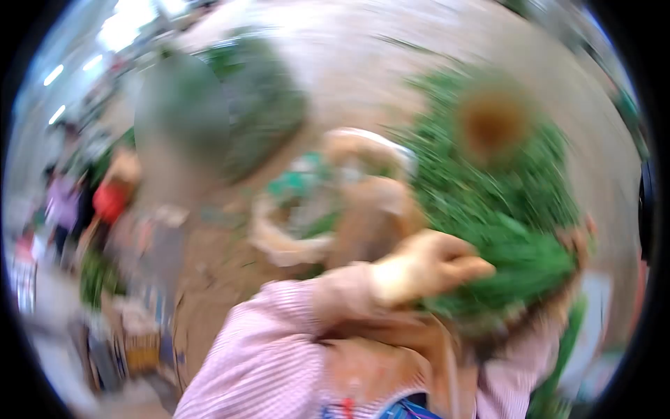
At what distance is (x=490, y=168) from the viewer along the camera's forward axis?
60.8 centimetres

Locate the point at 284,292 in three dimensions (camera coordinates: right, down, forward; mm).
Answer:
(-63, 115, 286)

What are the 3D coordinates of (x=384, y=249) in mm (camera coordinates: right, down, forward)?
(90, 60, 334)

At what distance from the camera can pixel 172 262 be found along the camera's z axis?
87.6 centimetres

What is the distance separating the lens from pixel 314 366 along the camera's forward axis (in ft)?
0.58

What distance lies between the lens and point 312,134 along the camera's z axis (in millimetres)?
905

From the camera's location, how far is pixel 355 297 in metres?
0.24

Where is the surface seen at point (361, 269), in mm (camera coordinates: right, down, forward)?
(40, 72, 260)

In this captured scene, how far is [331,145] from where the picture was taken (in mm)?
840

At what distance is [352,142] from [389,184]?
508mm

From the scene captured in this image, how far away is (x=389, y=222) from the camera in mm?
325

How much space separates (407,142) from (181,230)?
1159mm

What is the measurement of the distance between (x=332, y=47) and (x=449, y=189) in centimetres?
114.9

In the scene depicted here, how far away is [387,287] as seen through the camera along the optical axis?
0.23 meters

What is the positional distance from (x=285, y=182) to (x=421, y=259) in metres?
0.66

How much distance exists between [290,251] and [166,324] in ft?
3.13

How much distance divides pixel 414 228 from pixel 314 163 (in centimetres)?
60.0

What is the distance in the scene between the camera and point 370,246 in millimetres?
351
